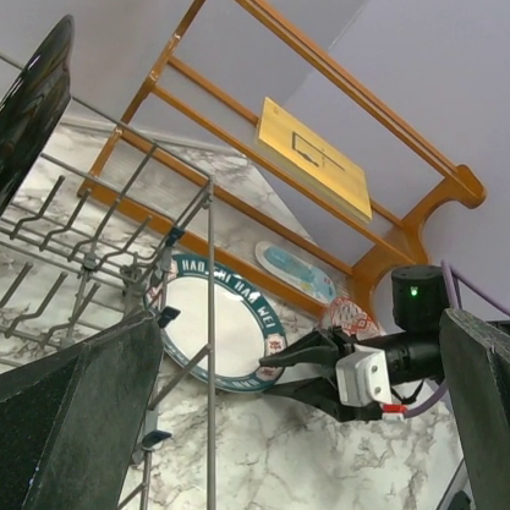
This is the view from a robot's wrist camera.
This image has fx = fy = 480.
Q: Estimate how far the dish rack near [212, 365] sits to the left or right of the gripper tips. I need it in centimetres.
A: left by 6.6 cm
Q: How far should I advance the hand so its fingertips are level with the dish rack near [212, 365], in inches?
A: 2.8 in
